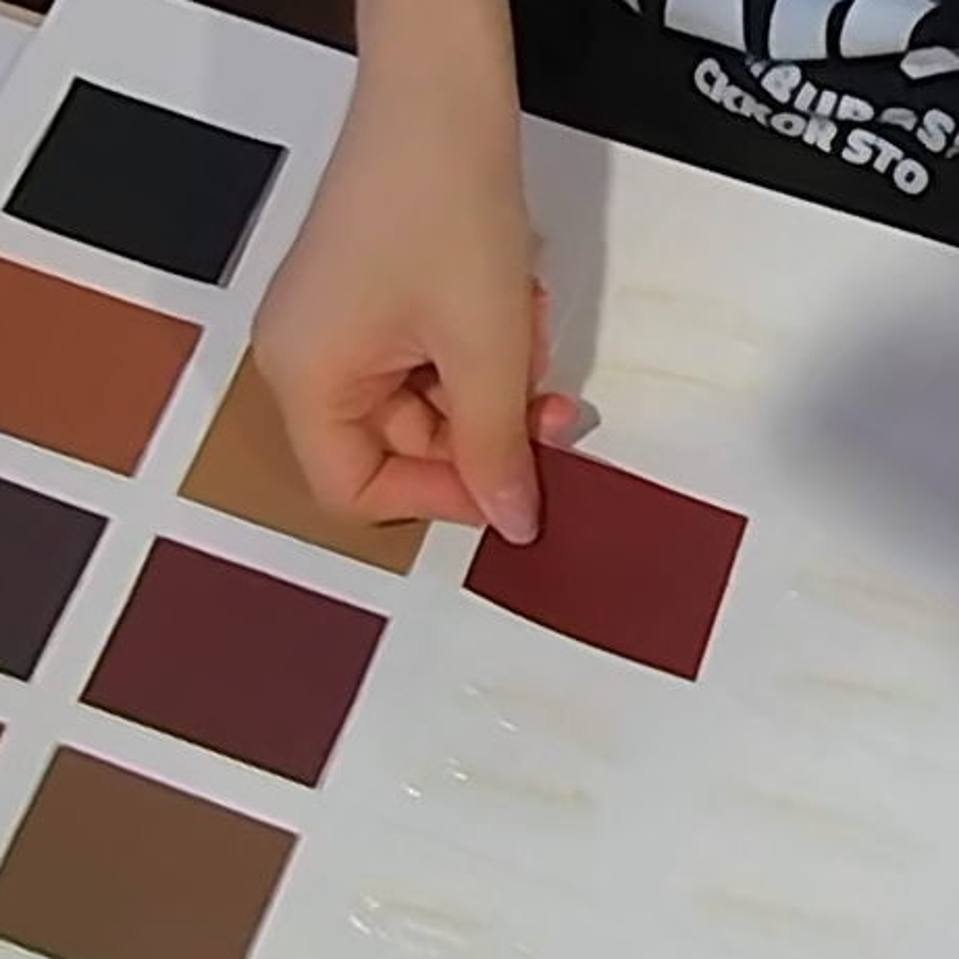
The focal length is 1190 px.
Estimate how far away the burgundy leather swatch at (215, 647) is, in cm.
31.6
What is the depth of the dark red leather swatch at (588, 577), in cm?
31.7
